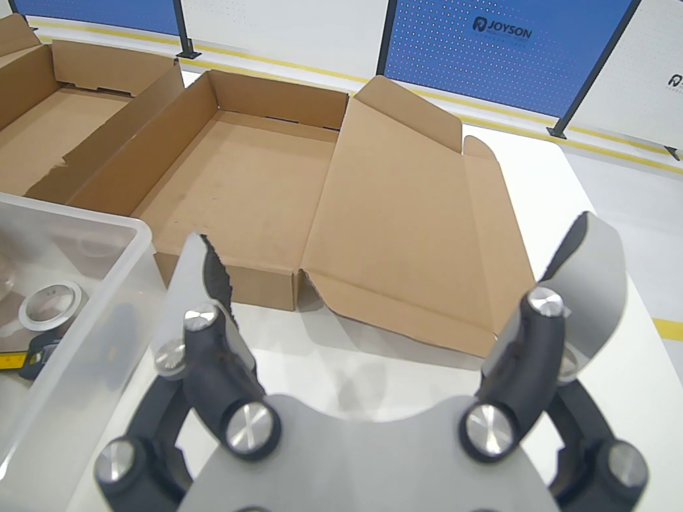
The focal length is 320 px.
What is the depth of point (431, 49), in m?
2.200
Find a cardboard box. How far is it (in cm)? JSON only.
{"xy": [398, 221], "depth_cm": 34.5}
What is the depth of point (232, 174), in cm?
40.6
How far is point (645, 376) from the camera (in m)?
0.312
